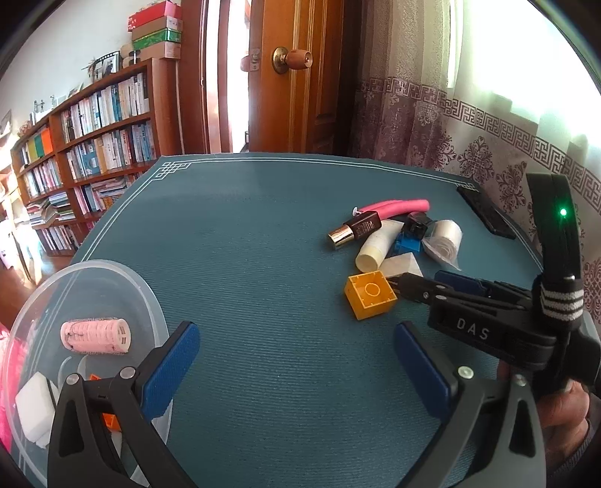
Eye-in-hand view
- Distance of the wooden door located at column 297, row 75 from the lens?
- 0.464 m
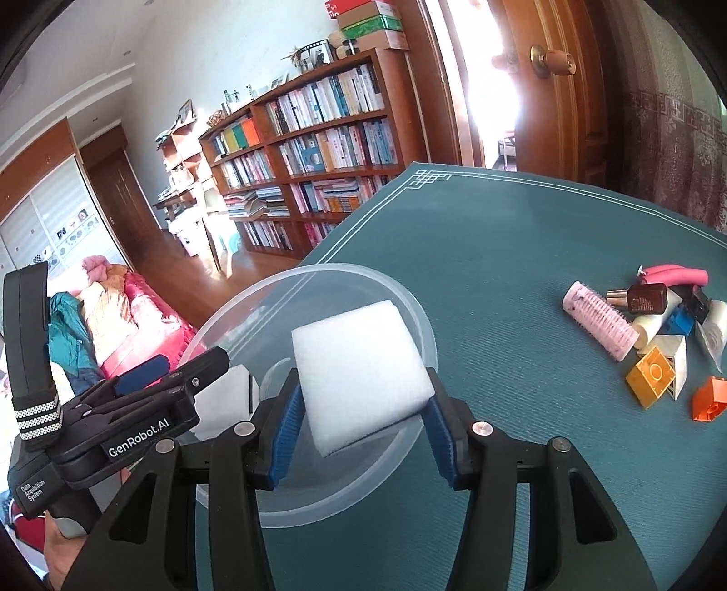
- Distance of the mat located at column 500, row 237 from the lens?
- 0.275 m
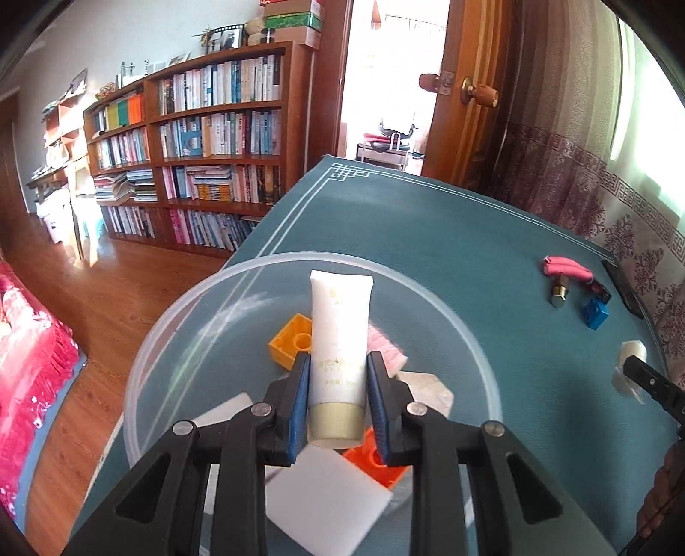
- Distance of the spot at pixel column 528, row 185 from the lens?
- 0.564 m
